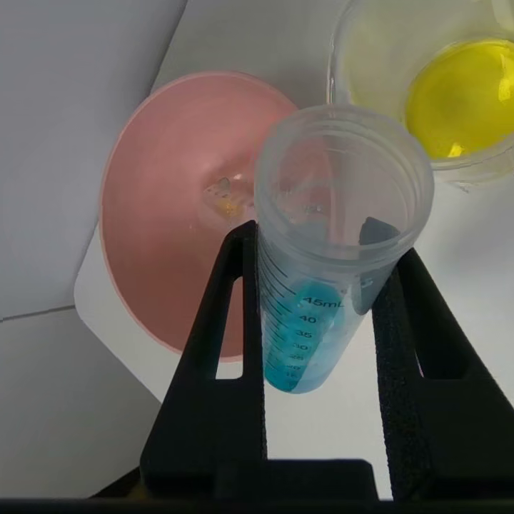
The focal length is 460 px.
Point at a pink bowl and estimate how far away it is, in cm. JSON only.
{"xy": [193, 136], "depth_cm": 28.4}
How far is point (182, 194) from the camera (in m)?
0.305
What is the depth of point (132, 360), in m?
0.382
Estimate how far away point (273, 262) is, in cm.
10.2
